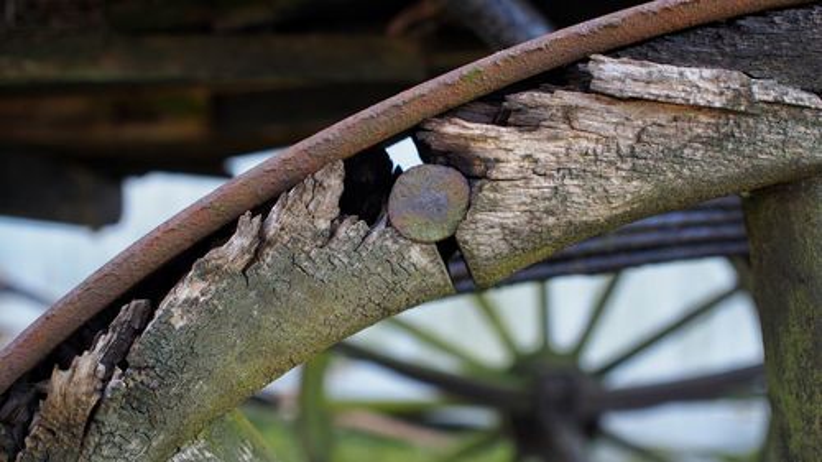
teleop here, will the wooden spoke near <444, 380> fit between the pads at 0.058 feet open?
no

